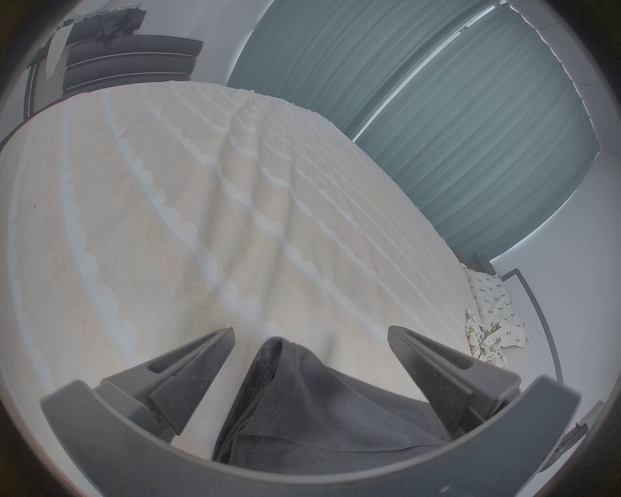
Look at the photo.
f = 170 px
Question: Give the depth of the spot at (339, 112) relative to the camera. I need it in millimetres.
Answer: 1142 mm

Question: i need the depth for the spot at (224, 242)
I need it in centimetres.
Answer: 12.8 cm

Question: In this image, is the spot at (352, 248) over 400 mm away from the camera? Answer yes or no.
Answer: No

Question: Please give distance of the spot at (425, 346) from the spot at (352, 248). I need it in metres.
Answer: 0.183 m

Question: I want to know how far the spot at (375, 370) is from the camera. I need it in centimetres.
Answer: 14.5 cm

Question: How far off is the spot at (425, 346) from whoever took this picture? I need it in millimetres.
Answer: 62 mm

